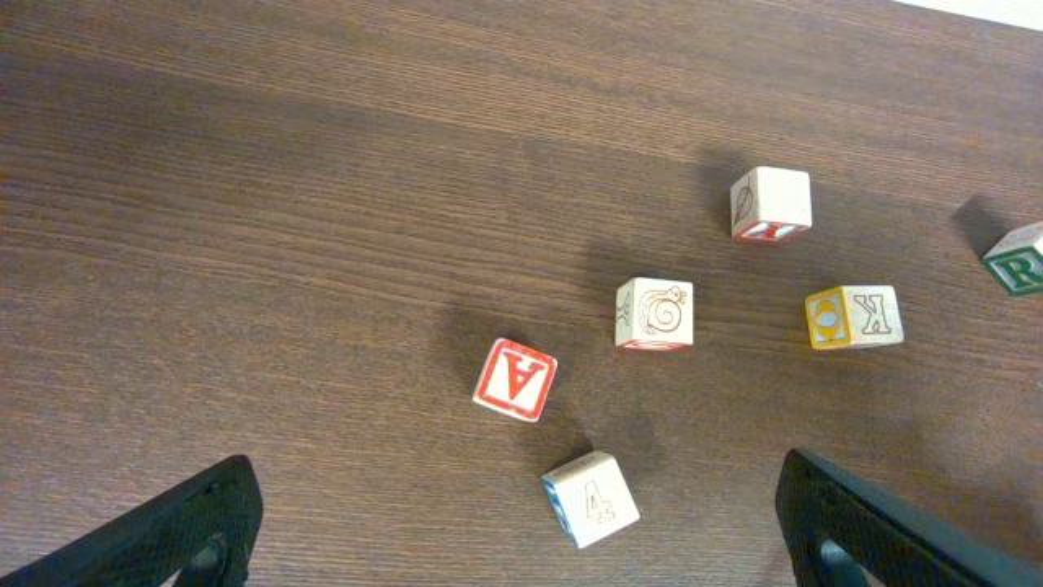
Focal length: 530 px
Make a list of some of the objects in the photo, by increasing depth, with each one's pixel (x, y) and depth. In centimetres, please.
wooden letter block: [592, 501]; 23.4 cm
wooden letter block: [515, 380]; 24.2 cm
wooden letter block: [651, 313]; 25.7 cm
wooden letter block: [853, 317]; 27.0 cm
wooden letter block: [768, 204]; 28.0 cm

